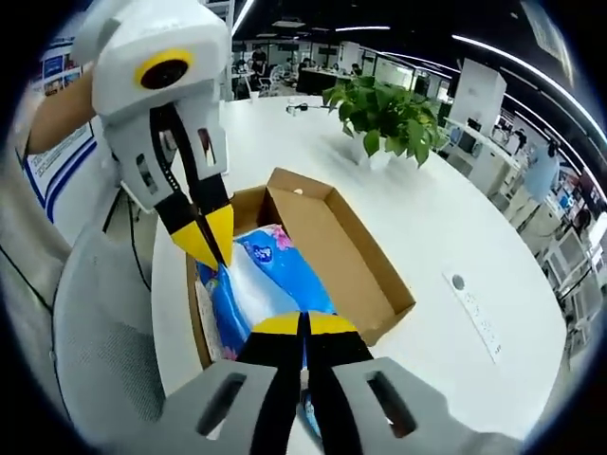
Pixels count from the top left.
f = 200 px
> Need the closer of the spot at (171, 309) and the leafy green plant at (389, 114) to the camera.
Measured from the camera, the closer of the spot at (171, 309) and the leafy green plant at (389, 114) is the spot at (171, 309).
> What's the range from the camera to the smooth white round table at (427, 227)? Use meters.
From where the picture was taken, the smooth white round table at (427, 227) is about 0.447 m away.
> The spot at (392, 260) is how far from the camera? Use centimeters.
The spot at (392, 260) sits 37.4 cm from the camera.
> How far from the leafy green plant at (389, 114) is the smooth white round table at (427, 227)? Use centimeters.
The straight-line distance between the smooth white round table at (427, 227) and the leafy green plant at (389, 114) is 31.3 cm.
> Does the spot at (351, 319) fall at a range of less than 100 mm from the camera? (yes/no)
No
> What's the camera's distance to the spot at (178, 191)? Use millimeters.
From the lens, the spot at (178, 191) is about 108 mm away.
